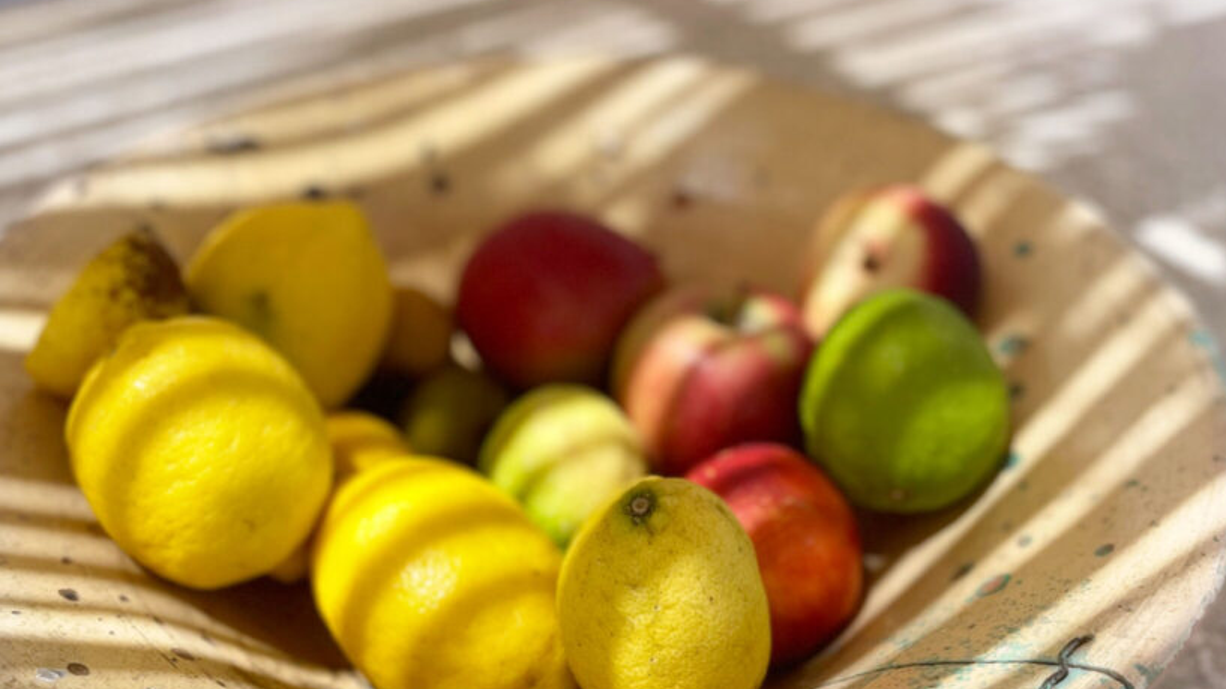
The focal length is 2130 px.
Query: please estimate depth for the green lime at pixel (904, 403)
Use a full sentence.
Result: The green lime at pixel (904, 403) lies at roughly 26.1 in from the camera.
Query: Please tell me the depth of the yellow lemon at pixel (443, 599) as seen from the camera. Use a full sentence.
Result: From the viewpoint of this photo, the yellow lemon at pixel (443, 599) is 23.9 in away.
Query: Which one is farther, camera-wise: point (973, 395) or point (823, 143)? Use a full sentence.
Result: Of point (973, 395) and point (823, 143), the more remote from the camera is point (823, 143).
Query: Distance, the yellow lemon at pixel (443, 599) to the green lime at pixel (904, 403)? Use a full sentence.
Result: The Euclidean distance from the yellow lemon at pixel (443, 599) to the green lime at pixel (904, 403) measures 6.3 in.
Query: The red apple at pixel (793, 541) is how far from the camera? Use a full sentence.
Result: In camera coordinates, the red apple at pixel (793, 541) has a depth of 25.2 in.
Query: how far the red apple at pixel (793, 541) from point (823, 143)
Use a full sentence.
Result: From the red apple at pixel (793, 541) to point (823, 143) it is 8.2 in.
Query: Is the separation between point (1090, 419) and the camera under 10 in? Yes or no?
Result: no
Query: What's the distance from my viewpoint to point (725, 371)? Use a full sentence.
Result: The camera sees point (725, 371) at a depth of 27.9 in.
